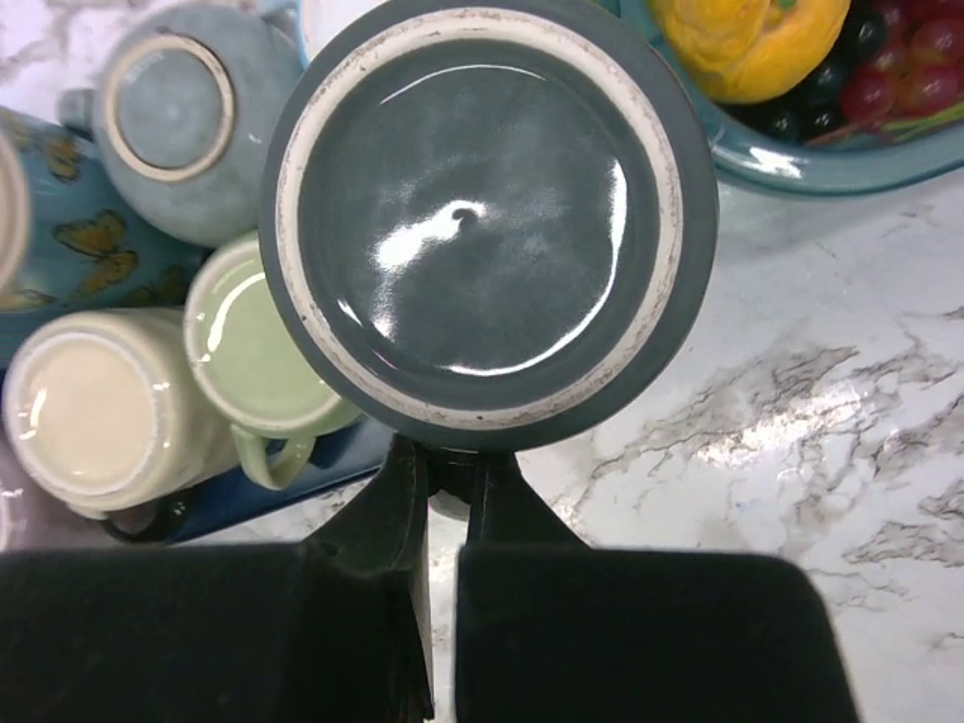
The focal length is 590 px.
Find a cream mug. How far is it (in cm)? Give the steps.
Position in the image: (112, 425)
Edge pixels: (72, 315), (145, 501)
Size in the image = √((145 - 72)² + (501 - 315)²) = 200 px
Physical size ≈ 8.1 cm
Distance = focal length × physical size / size in the image = 590 × 8.1 / 200 = 23.9 cm
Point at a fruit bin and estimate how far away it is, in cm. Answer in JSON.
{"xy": [851, 161], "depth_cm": 19.0}
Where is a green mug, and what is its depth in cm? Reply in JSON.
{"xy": [249, 368], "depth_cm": 22.2}
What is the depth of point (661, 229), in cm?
9.7
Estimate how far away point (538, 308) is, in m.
0.104
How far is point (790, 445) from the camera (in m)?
0.282
